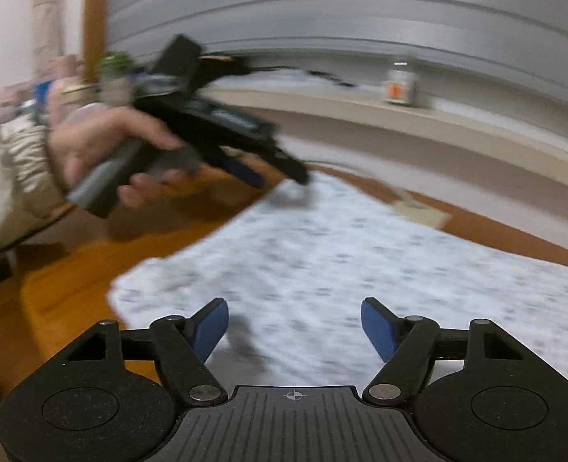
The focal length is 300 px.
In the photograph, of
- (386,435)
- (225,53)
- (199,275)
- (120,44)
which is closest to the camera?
(386,435)

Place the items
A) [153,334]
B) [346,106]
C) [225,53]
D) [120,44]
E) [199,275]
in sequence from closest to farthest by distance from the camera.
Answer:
[153,334]
[199,275]
[346,106]
[225,53]
[120,44]

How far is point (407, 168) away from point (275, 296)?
0.298 m

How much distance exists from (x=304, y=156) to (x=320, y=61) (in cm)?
17.9

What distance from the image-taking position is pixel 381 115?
1.169 feet

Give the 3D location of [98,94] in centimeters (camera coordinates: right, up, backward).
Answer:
(-48.2, 34.6, -63.0)

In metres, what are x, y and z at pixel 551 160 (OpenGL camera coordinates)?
(0.302, 0.078, -0.244)

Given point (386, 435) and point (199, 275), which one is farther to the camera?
point (199, 275)

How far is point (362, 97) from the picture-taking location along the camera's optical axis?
40.2 cm

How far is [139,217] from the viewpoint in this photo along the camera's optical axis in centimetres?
34.2

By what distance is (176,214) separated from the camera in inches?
13.68

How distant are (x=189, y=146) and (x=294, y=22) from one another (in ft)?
1.154

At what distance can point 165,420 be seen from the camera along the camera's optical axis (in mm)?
47

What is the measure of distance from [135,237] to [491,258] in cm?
35.9

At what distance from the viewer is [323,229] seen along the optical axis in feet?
0.901

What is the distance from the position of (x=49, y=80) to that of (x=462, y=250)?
1.268m

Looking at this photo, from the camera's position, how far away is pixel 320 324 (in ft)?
0.619

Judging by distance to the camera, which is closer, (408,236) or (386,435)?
(386,435)

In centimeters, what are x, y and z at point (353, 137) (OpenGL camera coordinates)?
(10.4, 13.9, -43.8)

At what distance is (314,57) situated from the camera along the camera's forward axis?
48.7 centimetres

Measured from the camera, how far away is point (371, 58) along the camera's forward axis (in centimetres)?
43.2

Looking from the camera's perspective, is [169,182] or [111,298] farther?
[169,182]

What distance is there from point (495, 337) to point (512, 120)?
442 mm
